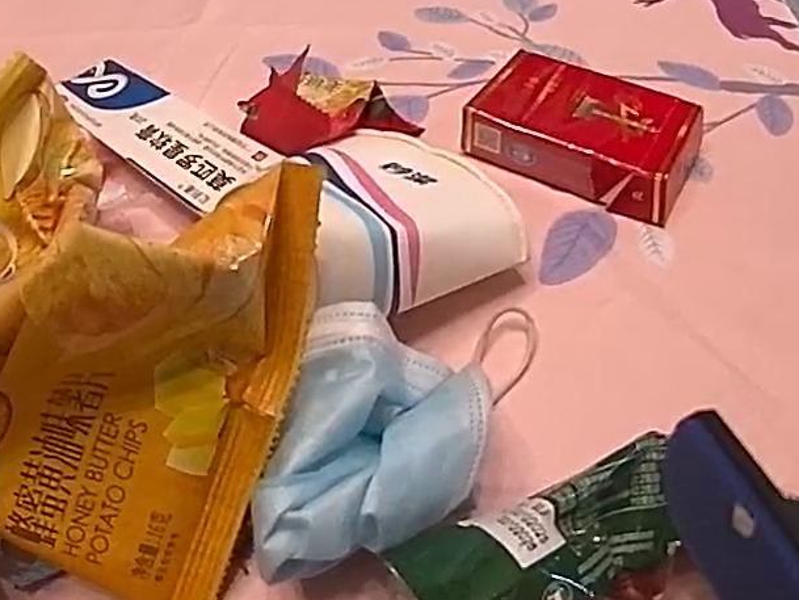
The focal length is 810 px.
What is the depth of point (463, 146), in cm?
34.6
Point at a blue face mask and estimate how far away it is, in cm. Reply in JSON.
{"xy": [371, 457], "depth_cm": 18.8}
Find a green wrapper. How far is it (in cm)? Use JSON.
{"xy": [542, 556], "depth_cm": 16.3}
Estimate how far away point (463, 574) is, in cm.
16.3
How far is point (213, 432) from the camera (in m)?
0.207
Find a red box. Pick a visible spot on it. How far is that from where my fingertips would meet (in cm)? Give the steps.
Where the fingertips would meet: at (342, 417), depth ≈ 12.9 cm
Red box: at (588, 135), depth ≈ 31.5 cm
Forward = object depth - fingertip depth = 31.5 - 12.9 = 18.6 cm
Right of the fingertips ≈ 10.1 cm
Down from the fingertips ≈ -6.0 cm
Straight-line distance = √(forward² + right² + down²) = √(18.6² + 10.1² + (-6.0)²) = 22.0 cm
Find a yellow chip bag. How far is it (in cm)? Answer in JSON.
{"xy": [83, 365], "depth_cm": 18.9}
